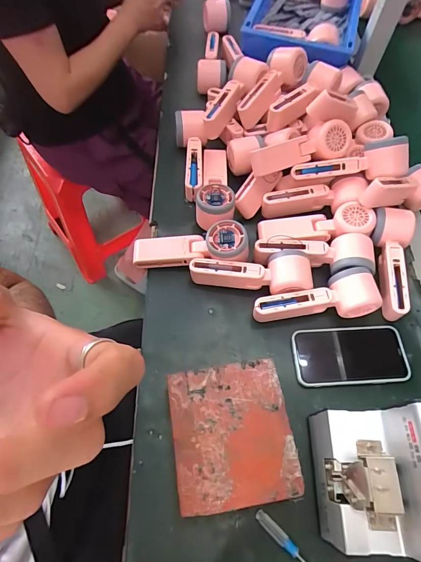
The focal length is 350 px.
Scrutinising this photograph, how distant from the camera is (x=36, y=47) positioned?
0.60 m

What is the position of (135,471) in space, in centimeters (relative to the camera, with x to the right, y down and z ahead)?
(-8.6, 21.8, 39.7)

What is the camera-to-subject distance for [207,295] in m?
0.51

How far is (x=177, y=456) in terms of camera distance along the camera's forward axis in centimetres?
37.3

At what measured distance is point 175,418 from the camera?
1.277 feet

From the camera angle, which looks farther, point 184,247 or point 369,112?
point 369,112

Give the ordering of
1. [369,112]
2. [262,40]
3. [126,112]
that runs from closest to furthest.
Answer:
[369,112] < [262,40] < [126,112]

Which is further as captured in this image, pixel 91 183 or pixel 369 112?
pixel 91 183

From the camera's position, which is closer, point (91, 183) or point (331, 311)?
point (331, 311)

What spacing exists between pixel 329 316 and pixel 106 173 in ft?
2.12

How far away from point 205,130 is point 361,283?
33.8 centimetres

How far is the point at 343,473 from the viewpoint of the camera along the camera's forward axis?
33.8cm

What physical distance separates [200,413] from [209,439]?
2.9cm

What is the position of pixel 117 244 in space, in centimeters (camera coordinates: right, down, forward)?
(-31.3, -12.3, 117.4)

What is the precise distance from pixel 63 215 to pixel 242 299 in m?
0.79

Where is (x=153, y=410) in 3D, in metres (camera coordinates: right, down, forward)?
(-0.071, 0.161, 0.432)

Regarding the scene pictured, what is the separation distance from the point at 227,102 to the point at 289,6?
31.2 centimetres

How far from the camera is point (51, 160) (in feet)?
2.87

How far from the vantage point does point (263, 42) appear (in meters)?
0.65

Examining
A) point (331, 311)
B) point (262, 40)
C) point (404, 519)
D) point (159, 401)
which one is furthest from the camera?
point (262, 40)

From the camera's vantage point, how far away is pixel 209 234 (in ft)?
1.60

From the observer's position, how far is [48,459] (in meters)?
0.12

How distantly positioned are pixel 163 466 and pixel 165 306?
0.20 meters
